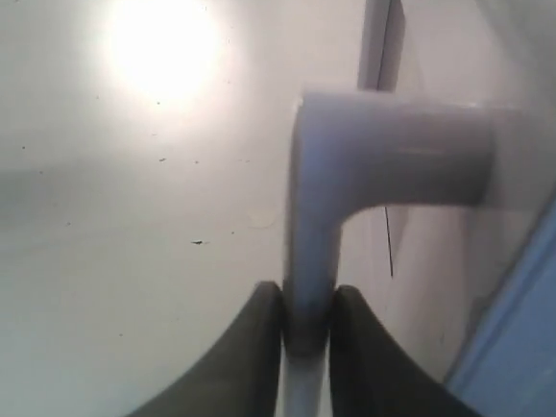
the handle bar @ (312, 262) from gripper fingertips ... 2.3 cm
